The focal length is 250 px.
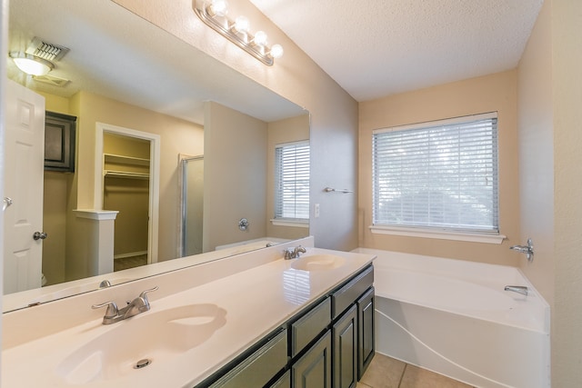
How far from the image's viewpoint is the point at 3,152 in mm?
383

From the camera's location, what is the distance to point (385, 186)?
289 cm

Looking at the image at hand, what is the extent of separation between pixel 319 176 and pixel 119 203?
1524 millimetres

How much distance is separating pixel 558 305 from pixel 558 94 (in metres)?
1.16

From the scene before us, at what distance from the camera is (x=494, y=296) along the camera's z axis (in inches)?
85.4

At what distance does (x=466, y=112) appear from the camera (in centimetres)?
243

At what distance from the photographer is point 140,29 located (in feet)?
3.43

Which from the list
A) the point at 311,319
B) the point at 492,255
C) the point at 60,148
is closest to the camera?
the point at 60,148

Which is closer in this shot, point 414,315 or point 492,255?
point 414,315

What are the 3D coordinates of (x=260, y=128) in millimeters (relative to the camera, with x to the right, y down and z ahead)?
(-206, -443, 1716)

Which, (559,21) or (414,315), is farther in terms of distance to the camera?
(414,315)

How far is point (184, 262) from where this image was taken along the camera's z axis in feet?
3.95

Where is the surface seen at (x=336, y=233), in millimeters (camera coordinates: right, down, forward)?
(452, 385, 2498)

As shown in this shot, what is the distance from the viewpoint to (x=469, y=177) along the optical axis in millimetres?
2447

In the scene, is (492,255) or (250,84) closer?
(250,84)

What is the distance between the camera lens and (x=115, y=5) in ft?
3.16

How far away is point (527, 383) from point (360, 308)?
1098 millimetres

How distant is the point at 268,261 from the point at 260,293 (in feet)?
1.78

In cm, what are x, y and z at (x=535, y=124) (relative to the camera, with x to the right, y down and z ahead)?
(167, -48, 173)

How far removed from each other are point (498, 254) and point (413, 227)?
0.73m

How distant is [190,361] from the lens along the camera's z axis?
66 centimetres

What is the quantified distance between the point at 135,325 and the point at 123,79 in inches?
37.4

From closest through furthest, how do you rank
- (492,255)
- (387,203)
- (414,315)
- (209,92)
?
(209,92) → (414,315) → (492,255) → (387,203)
